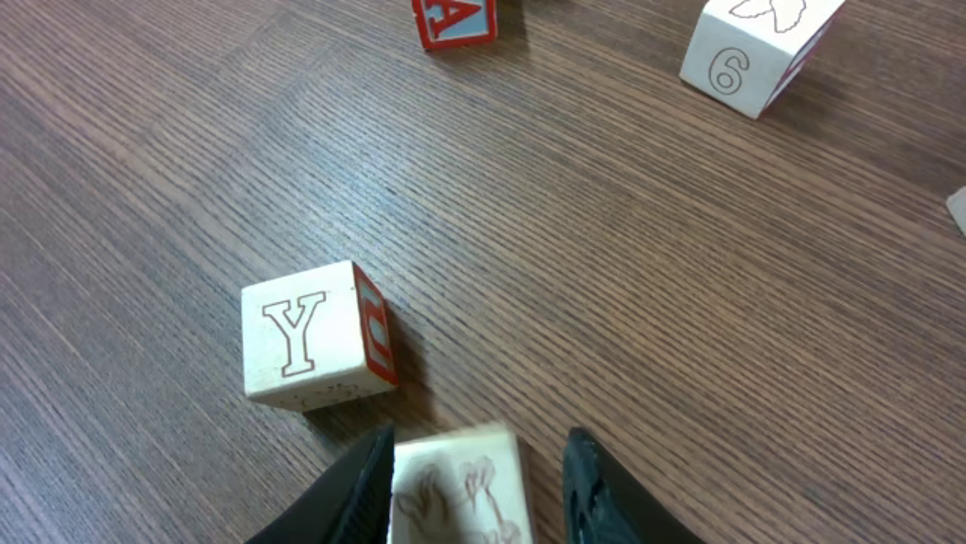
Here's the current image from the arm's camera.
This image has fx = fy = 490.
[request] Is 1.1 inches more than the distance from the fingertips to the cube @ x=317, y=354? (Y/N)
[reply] N.
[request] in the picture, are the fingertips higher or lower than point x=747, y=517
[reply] Higher.
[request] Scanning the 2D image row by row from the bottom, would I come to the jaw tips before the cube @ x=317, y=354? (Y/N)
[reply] Y.
